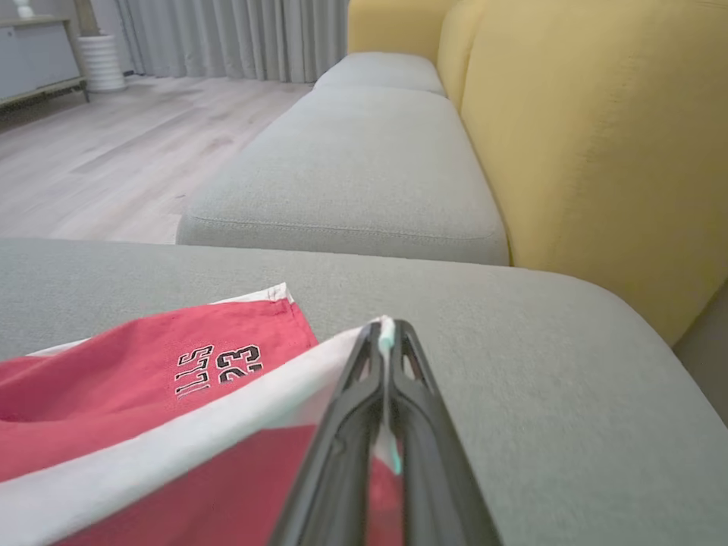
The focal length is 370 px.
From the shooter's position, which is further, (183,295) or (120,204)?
(120,204)

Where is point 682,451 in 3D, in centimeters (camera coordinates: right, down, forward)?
(24.3, 13.6, 25.7)

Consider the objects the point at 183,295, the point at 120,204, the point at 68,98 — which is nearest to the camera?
the point at 183,295

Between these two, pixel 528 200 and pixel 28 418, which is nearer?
pixel 28 418

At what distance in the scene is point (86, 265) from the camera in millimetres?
416

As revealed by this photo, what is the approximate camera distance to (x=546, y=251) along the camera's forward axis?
564 millimetres

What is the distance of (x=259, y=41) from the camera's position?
3271 millimetres

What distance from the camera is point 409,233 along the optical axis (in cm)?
60.9

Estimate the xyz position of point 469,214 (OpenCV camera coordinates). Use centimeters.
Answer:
(18.1, -10.0, 64.3)

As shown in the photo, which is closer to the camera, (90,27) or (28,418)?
(28,418)

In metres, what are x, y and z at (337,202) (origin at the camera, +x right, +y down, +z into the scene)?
(-0.045, -0.117, 0.642)

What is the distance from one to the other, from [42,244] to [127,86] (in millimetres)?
3319

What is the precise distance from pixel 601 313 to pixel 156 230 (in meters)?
1.30

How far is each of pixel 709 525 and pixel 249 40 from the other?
3.88 meters

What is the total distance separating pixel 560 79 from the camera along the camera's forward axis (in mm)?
545

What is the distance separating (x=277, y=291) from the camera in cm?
35.2

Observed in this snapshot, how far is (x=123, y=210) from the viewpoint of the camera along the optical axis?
137.8 centimetres

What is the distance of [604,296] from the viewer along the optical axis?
0.43 meters

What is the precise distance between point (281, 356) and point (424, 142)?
76.3 cm

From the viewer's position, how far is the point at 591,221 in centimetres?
50.4

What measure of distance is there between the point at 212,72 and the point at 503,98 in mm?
3325

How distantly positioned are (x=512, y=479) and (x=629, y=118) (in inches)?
17.04

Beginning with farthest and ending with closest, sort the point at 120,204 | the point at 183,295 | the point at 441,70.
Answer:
the point at 441,70 > the point at 120,204 > the point at 183,295
